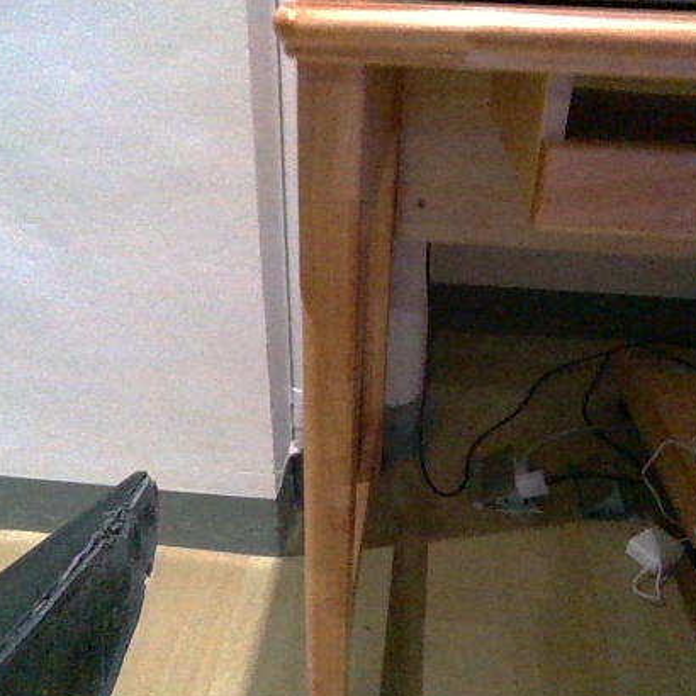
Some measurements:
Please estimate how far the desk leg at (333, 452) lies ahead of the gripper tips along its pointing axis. ~31.5 centimeters.
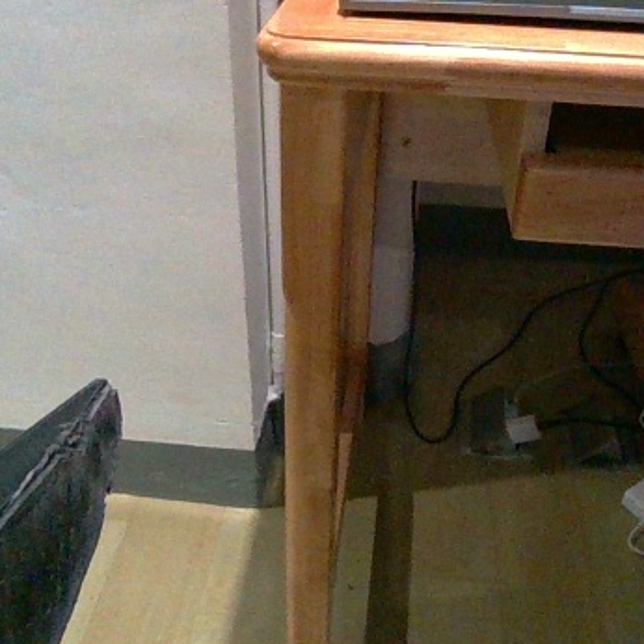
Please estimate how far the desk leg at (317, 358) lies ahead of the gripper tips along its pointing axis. ~31.5 centimeters.
